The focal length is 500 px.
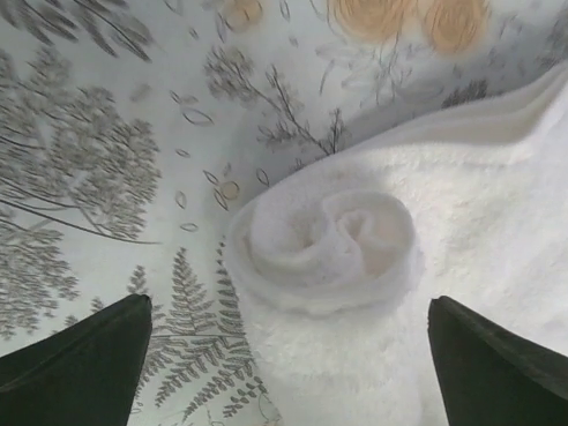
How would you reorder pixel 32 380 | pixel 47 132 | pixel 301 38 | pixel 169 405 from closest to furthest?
1. pixel 32 380
2. pixel 47 132
3. pixel 301 38
4. pixel 169 405

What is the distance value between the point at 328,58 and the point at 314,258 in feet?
0.250

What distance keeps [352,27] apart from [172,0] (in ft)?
0.220

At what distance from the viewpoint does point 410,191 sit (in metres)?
0.199

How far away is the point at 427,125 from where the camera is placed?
20.1 cm

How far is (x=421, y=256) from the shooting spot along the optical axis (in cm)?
21.3

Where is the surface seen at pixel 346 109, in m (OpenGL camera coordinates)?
(0.025, 0.042, -0.202)

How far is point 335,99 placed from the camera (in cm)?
19.9

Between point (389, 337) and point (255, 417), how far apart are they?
10.8 cm

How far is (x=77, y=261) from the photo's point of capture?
18.5cm

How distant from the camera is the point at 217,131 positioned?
0.185 m

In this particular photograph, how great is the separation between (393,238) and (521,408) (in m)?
0.101

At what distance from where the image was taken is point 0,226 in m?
0.169

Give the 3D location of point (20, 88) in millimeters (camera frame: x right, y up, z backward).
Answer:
(-80, 38, -155)

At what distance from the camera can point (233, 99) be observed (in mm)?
183

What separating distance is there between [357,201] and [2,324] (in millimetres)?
140

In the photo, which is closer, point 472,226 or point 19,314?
point 19,314

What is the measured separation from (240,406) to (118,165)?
0.467 feet

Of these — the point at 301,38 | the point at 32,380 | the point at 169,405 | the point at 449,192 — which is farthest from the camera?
the point at 169,405

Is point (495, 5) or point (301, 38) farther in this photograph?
point (495, 5)

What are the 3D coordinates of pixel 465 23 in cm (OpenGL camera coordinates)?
(7.5, 7.8, -20.8)

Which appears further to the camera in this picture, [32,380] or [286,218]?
[286,218]

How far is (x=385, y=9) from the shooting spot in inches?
7.53
